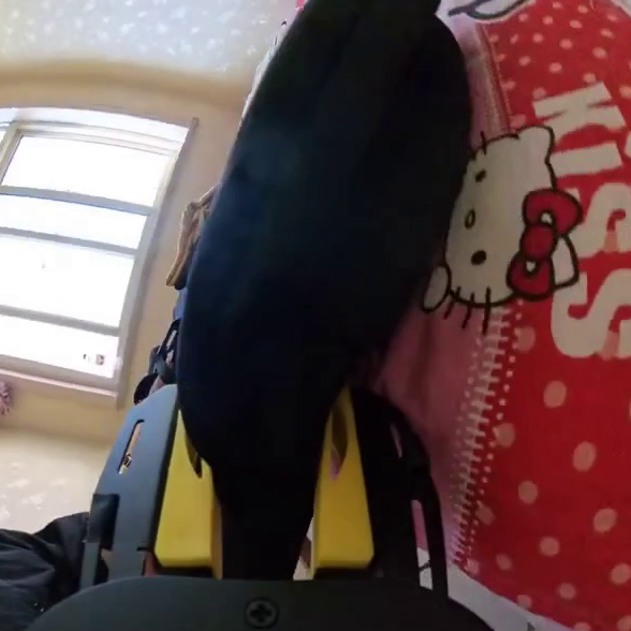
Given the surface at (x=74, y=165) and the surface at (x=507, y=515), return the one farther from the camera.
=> The surface at (x=74, y=165).
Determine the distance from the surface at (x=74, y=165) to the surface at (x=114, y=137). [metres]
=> 0.36 m.
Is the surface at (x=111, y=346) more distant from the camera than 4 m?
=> Nope.
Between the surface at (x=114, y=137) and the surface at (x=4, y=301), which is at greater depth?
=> The surface at (x=114, y=137).
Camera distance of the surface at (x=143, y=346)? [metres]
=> 1.77 m.
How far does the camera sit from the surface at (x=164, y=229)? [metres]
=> 1.78 m.
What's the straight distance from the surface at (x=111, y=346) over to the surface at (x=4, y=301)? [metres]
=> 0.91 m.
